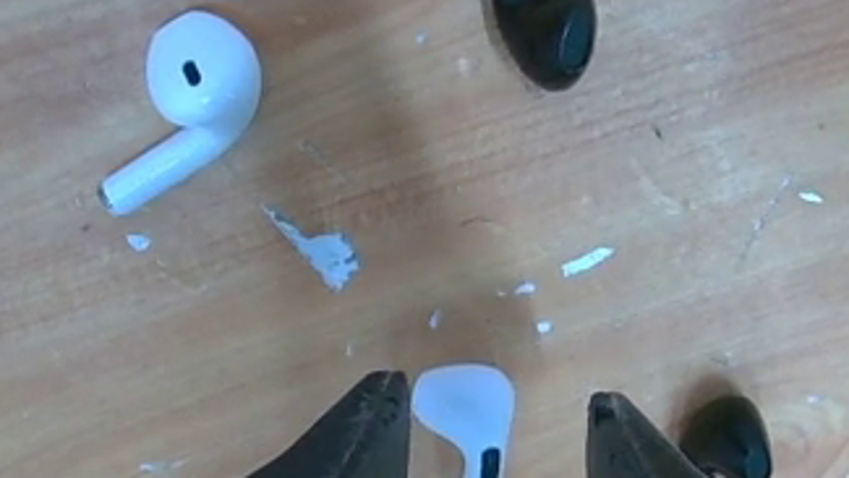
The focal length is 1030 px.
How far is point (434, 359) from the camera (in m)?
0.170
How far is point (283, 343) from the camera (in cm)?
16.5
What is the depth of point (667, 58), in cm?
15.6
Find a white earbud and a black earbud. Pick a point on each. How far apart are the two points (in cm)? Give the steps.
White earbud: at (202, 61), depth ≈ 13.8 cm
Black earbud: at (544, 22), depth ≈ 14.0 cm
Difference in the image plane ≈ 4.7 cm
Depth difference = 14.0 - 13.8 = 0.2 cm
Straight-line distance = √(difference in the image plane² + depth difference²) = √(4.7² + 0.2²) = 4.7 cm
